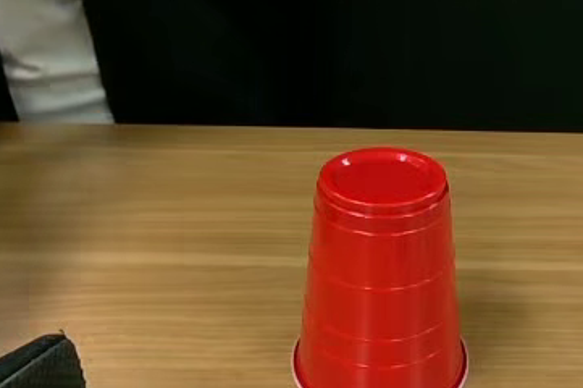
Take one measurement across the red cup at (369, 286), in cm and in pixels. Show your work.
Real size ≈ 7.2 cm
Endpoints: (307, 286), (454, 286)
Apparent size = 454 - 307 = 147 px
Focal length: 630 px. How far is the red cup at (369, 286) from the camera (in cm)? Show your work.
Distance = focal length × real size / apparent size = 630 × 7.2 / 147 = 30.9 cm
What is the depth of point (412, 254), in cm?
28.4
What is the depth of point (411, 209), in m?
0.279
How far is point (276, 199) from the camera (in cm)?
50.8
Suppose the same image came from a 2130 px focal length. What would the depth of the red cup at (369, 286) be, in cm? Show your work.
Distance = focal length × real size / apparent size = 2130 × 7.2 / 147 = 104.3 cm
